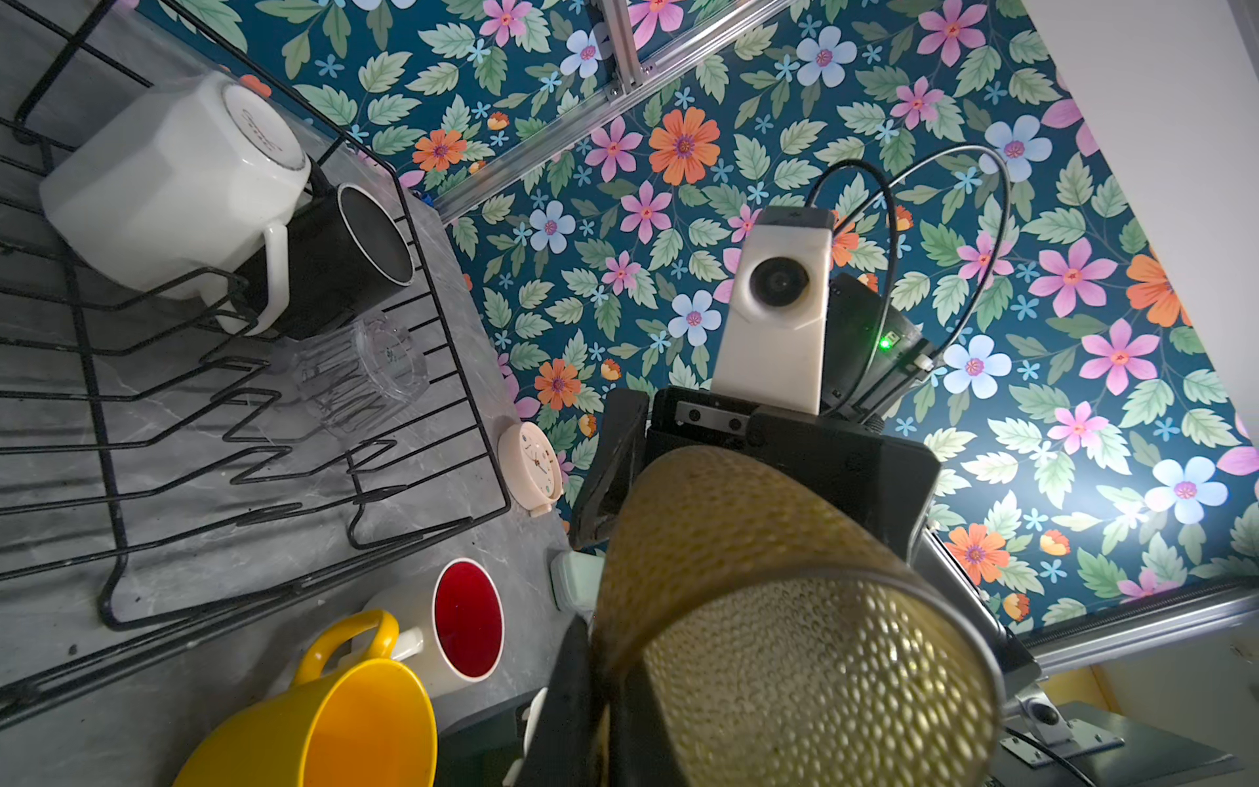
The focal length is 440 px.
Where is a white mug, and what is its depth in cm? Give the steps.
Position in the image: (177, 192)
Endpoints: (122, 284), (290, 128)
Size in pixels = sqrt((290 - 122)**2 + (284 - 128)**2) = 229 px
Physical size ~ 12.6 cm
Depth = focal length * physical size / size in pixels = 440 * 12.6 / 229 = 24.2 cm
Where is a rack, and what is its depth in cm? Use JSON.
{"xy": [128, 520], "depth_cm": 23.9}
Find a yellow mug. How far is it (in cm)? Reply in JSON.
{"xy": [347, 728], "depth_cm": 25.6}
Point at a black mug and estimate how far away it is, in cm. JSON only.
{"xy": [347, 247], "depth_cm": 31.1}
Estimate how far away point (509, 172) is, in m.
0.794
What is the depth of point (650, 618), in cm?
7.2
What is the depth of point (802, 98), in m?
0.709
